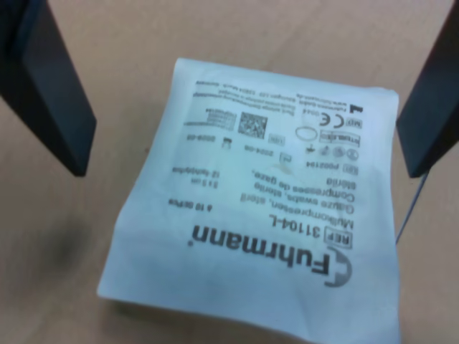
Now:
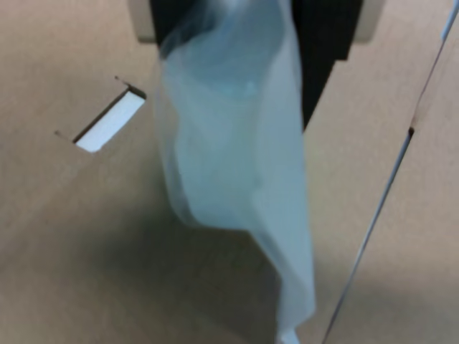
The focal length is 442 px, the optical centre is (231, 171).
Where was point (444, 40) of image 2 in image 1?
out of view
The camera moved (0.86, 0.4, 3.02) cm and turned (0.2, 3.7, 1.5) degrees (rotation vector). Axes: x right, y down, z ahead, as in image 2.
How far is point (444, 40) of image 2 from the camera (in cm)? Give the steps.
In image 1: out of view, so can't triangulate
Depth by eye ≈ 17.5 cm
